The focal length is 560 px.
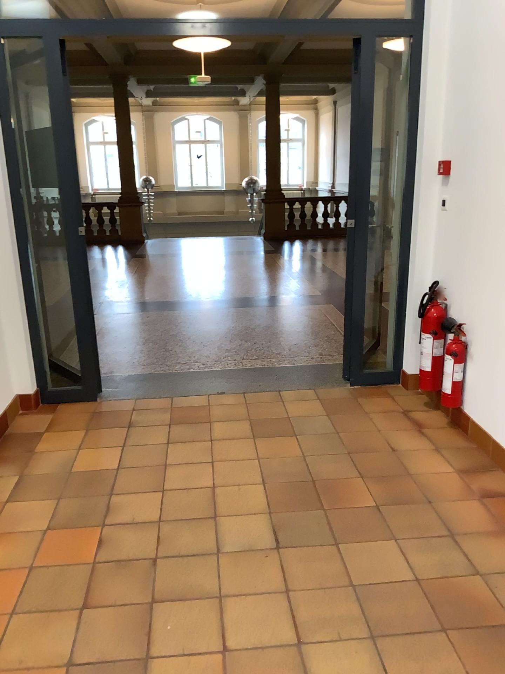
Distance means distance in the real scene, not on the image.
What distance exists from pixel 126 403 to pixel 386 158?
2.75 meters

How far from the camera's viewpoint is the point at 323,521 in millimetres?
2516

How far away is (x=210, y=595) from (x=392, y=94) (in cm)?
373

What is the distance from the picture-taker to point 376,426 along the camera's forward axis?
343cm

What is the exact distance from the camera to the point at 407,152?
12.1ft

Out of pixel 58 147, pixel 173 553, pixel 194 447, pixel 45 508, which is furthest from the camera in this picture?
pixel 58 147

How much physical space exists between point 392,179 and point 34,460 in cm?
326

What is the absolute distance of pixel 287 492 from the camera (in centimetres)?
275

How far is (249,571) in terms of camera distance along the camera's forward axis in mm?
2209

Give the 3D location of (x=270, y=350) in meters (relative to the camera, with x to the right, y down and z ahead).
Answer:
(0.17, 0.18, 4.88)

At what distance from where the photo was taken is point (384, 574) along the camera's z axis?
218 cm

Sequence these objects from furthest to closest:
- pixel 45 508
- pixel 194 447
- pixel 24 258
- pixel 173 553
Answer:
pixel 24 258 > pixel 194 447 > pixel 45 508 > pixel 173 553

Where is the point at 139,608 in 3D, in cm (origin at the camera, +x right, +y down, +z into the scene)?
(-41, 101, 203)

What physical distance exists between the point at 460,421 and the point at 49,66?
332 cm

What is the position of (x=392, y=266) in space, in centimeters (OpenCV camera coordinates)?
(112, -50, 444)

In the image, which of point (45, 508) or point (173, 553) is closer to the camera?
point (173, 553)

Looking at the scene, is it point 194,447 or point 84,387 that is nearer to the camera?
point 194,447

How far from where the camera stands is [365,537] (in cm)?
240

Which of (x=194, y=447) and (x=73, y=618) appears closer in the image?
(x=73, y=618)

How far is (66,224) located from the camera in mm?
3936

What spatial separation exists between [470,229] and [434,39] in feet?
3.96

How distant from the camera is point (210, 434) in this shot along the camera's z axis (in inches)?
132

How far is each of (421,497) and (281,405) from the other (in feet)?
4.13
